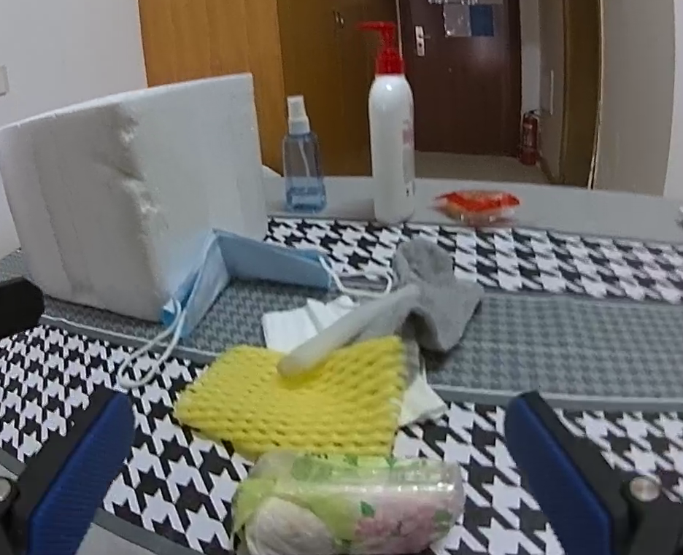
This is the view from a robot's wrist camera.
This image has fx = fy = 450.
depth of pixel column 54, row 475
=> About 6.7 centimeters
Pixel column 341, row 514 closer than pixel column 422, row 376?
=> Yes
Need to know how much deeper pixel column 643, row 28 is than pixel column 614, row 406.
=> About 89.1 centimeters
